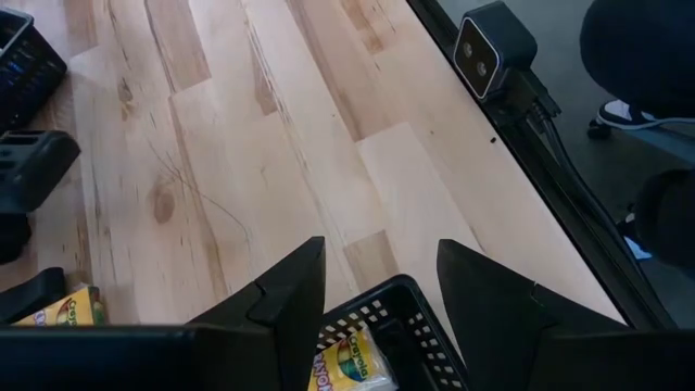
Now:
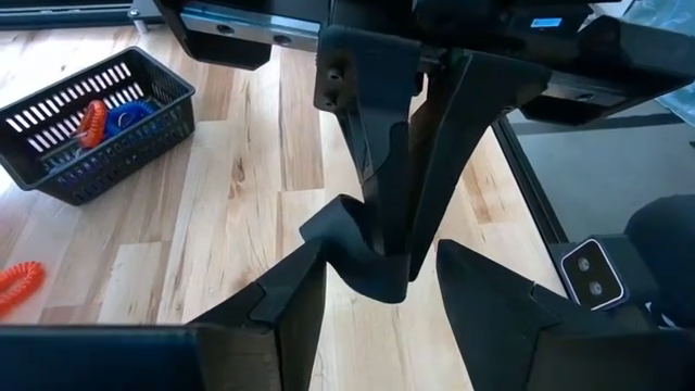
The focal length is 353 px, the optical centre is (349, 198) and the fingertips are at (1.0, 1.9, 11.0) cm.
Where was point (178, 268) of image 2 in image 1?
[95, 199]
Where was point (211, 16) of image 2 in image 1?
out of view
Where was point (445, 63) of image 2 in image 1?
out of view
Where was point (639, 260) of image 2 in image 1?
[513, 22]
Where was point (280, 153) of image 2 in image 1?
[161, 60]
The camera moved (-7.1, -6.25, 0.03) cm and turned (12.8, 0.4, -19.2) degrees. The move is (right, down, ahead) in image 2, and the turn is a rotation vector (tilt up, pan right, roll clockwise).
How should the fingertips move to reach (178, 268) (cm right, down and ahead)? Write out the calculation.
Match in image 1: (95, 199)
Lens distortion: small
Without the rotation = (95, 199) rotated by (-12.8, -0.4, 19.2) degrees = (92, 192)
Disparity in x = 92 − 178 = -86 px
Pixels from centre = 92 − 349 = -257 px
Depth = (focal length × move right − pixels from centre × move ahead) ÷ disparity = (353 × (-7.1) − (-257) × 0.03) ÷ (-86) = (-2506.3 − (-7.71)) ÷ (-86) = -2498.59 ÷ (-86) = 29.1 cm
Right of the camera ≈ -14.2 cm
Down from the camera ≈ 5.9 cm
From the fingertips = (right, down, depth) − fingertips = (-14.2, 5.9, 29.1) − (1.0, 1.9, 11.0) = (-15.2, 4.0, 18.1) cm
Would closing now pinch that exact spot? no
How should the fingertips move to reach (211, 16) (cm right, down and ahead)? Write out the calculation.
Match in image 1: out of view, so can't triangulate
Depth ≈ 11.9 cm
Right of the camera = (x − centre x) × depth ÷ focal length = (211 − 349) × 11.9 ÷ 353 = -4.7 cm
Down from the camera = (y − centre y) × depth ÷ focal length = (16 − 198) × 11.9 ÷ 353 = -6.1 cm
From the fingertips = (right, down, depth) − fingertips = (-4.7, -6.1, 11.9) − (1.0, 1.9, 11.0) = (-5.7, -8.0, 0.9) cm
Would closing now pinch that exact spot? no
